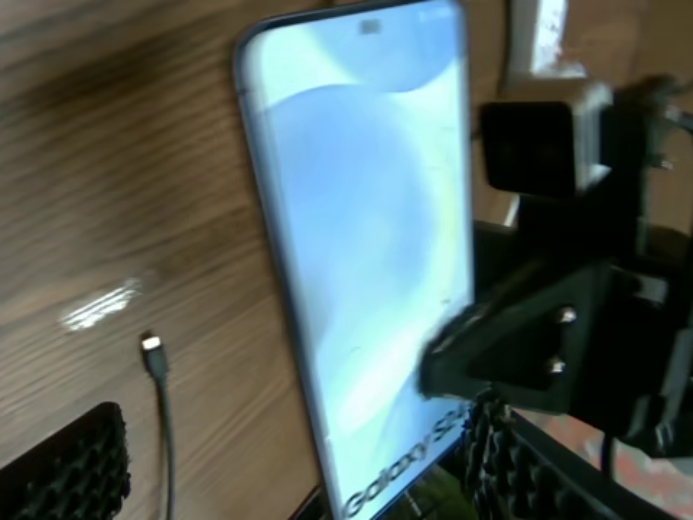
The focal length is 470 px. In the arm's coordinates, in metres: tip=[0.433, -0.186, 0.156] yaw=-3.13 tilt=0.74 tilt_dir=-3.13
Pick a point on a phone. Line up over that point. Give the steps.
Phone: pixel (350, 71)
Spot straight below the gripper: (28, 213)
Gap right in the image ≈ 0.042 m
Gap up in the image ≈ 0.064 m
Image right, in the arm's axes = (cos(yaw), sin(yaw)) = (cos(-3.13), sin(-3.13)) = (-1.000, -0.012)
Image up, in the arm's axes = (-sin(yaw), cos(yaw)) = (0.012, -1.000)
Move = gap right × image right + gap up × image up = 0.042 × (-1.000, -0.012) + 0.064 × (0.012, -1.000) = (-0.041, -0.065) m
Target = tip + move = (0.433, -0.186) + (-0.041, -0.065) = (0.392, -0.251) m
Length of the move = √((-0.041)² + (-0.065)²) = 0.077 m
Already lined up (within 0.02 m)? 0.077 ≥ 0.02, so no
